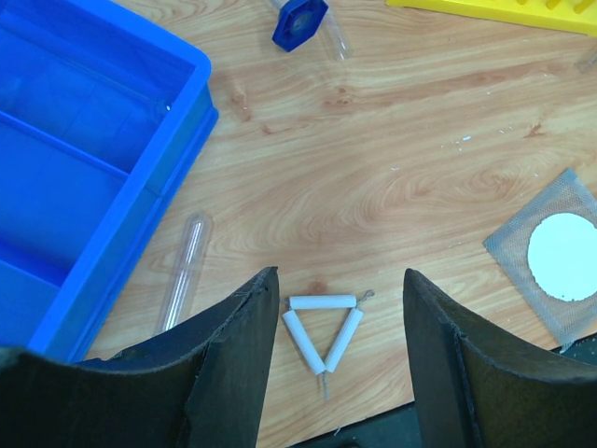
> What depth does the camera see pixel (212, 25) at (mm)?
approximately 362 mm
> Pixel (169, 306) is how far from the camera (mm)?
approximately 329 mm
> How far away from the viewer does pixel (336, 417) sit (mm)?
approximately 327 mm
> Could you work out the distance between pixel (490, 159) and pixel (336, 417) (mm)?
approximately 270 mm
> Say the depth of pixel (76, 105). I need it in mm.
approximately 344 mm
